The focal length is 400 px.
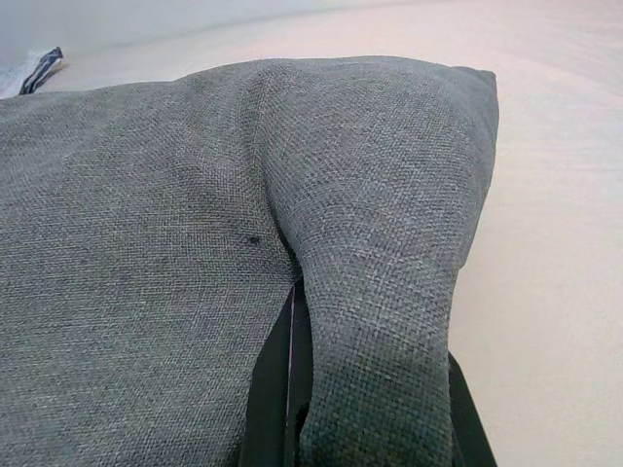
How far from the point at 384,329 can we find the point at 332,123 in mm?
63

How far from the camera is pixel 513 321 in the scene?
8.61 inches

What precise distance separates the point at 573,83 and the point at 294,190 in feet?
1.501

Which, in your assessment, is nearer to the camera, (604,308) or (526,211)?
(604,308)

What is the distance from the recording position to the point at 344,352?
2.56 inches

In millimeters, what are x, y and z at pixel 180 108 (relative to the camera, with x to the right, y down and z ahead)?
(-50, -45, 149)

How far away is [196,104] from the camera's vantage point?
0.487 ft

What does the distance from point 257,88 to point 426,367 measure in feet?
0.356

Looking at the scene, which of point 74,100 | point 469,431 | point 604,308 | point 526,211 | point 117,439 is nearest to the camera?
point 469,431

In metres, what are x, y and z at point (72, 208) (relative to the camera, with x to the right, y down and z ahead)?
(-0.072, -0.006, 0.118)

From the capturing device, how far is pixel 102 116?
0.154 m

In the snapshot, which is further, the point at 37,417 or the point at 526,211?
the point at 526,211

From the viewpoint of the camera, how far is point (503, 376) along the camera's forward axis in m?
0.199

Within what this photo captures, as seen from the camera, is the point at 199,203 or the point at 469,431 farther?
the point at 199,203

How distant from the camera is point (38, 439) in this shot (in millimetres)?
84

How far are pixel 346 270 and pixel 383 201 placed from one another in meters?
0.019

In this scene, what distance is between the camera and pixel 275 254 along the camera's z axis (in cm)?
11.3

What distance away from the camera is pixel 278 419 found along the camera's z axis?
61 millimetres

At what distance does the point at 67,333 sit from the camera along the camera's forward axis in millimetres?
100

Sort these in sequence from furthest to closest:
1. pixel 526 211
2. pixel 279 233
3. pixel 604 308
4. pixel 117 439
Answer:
pixel 526 211, pixel 604 308, pixel 279 233, pixel 117 439

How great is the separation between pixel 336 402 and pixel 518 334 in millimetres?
186

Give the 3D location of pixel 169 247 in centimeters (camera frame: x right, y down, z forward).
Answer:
(-4.1, 0.5, 11.3)

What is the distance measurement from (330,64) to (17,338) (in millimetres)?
120
